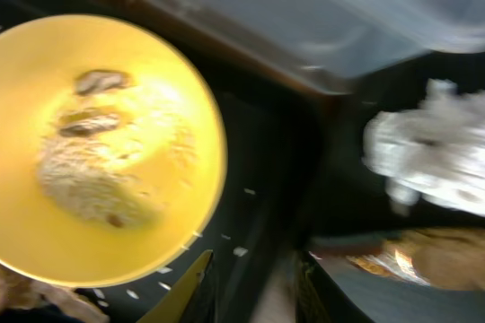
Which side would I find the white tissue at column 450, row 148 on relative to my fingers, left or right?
Confirmed: right.
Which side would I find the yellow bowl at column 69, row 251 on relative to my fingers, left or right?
Confirmed: left.
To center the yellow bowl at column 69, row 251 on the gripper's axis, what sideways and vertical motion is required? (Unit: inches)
It's 3.9 in left and 1.4 in down.
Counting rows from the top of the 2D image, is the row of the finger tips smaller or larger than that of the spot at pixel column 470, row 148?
The row number is larger for the finger tips.
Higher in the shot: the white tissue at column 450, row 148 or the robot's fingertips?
In the shot, the white tissue at column 450, row 148 appears higher than the robot's fingertips.
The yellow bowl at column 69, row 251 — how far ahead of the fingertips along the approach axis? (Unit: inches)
1.7 in from the fingertips.
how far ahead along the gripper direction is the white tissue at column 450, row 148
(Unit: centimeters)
Around 7.0 cm to go.
